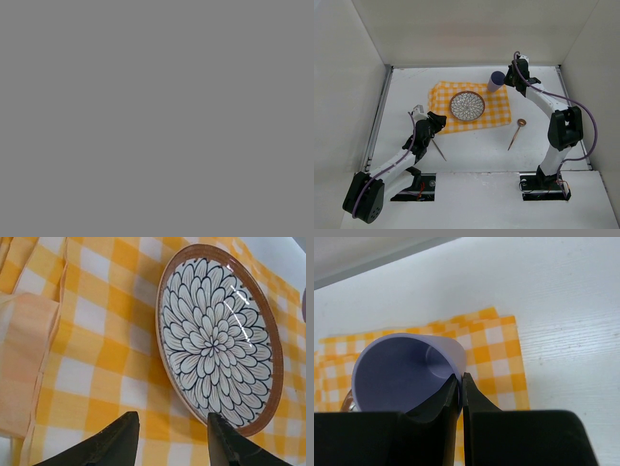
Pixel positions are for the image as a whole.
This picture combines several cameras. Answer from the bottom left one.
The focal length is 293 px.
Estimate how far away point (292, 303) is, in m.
0.496
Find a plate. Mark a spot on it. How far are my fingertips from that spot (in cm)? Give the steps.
Where the fingertips would meet: at (177, 418), depth ≈ 14.9 cm
Plate: at (217, 337), depth ≈ 33.4 cm
Forward = object depth - fingertip depth = 33.4 - 14.9 = 18.5 cm
Right of the fingertips ≈ 3.9 cm
Down from the fingertips ≈ -7.3 cm
Distance = sqrt(forward^2 + right^2 + down^2) = sqrt(18.5^2 + 3.9^2 + (-7.3)^2) = 20.3 cm
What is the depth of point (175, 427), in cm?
26.9
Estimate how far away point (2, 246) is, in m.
0.196
